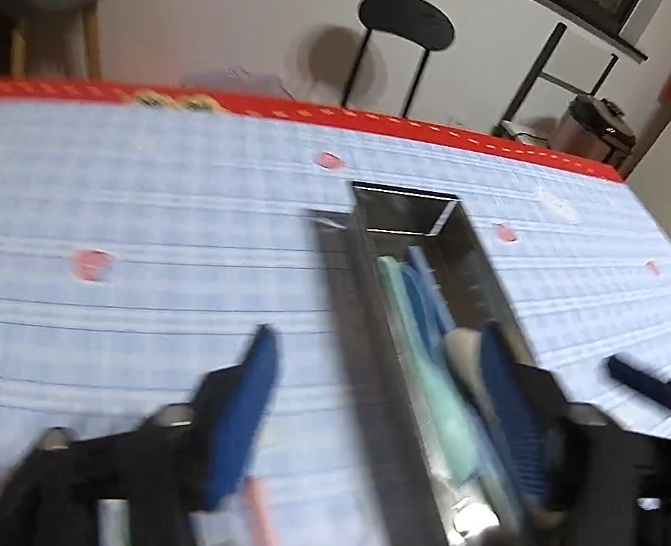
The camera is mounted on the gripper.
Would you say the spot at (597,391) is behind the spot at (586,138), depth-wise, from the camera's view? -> no
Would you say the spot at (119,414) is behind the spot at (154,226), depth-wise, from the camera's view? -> no
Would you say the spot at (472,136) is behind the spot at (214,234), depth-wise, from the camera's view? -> yes
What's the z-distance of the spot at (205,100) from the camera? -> approximately 0.381 m
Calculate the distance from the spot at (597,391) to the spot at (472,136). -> approximately 0.352 m
